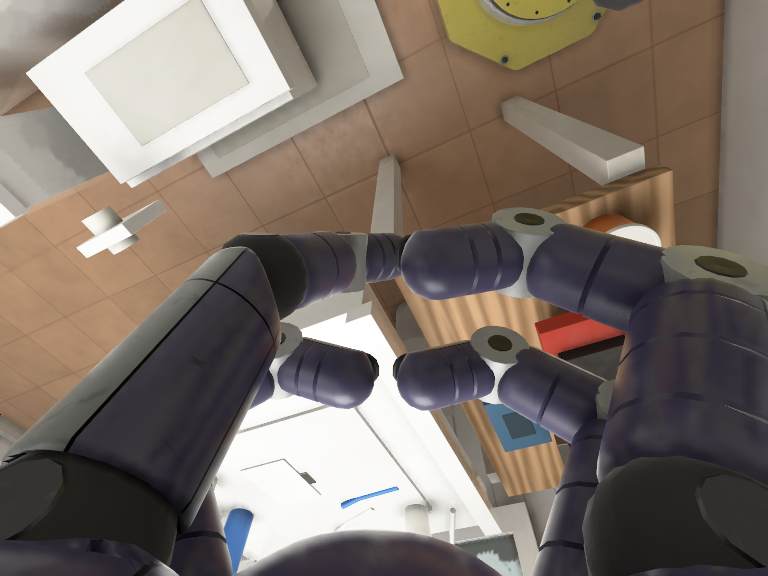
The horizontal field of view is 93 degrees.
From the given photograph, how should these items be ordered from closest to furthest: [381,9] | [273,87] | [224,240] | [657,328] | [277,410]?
[657,328] < [277,410] < [273,87] < [381,9] < [224,240]

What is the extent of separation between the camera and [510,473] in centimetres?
108.8

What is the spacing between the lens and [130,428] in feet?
0.190

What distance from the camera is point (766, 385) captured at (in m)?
0.065

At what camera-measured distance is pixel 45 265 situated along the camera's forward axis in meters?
1.669

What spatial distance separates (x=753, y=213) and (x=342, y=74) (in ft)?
4.926

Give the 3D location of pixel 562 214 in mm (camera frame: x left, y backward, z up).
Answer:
(-313, -641, 129)

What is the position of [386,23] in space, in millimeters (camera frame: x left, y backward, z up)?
(-8, -1146, 829)

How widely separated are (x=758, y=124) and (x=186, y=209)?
2018mm

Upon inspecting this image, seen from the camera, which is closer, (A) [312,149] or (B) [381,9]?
(B) [381,9]

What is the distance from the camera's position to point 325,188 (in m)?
1.441

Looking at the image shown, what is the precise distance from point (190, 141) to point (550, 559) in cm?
108.9

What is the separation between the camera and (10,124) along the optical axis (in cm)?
91.4

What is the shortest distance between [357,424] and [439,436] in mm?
179

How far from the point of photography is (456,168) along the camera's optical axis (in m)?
1.386

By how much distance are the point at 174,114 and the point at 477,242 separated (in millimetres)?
1030

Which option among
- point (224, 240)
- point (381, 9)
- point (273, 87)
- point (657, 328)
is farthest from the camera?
point (224, 240)

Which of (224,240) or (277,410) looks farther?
(224,240)

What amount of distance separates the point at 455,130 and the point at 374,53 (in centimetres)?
37.0

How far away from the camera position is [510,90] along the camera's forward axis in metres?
1.239

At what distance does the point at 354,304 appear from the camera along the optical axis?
2.154 ft

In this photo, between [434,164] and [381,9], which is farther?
[434,164]

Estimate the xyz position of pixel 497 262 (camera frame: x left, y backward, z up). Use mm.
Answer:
(-38, -122, 9)
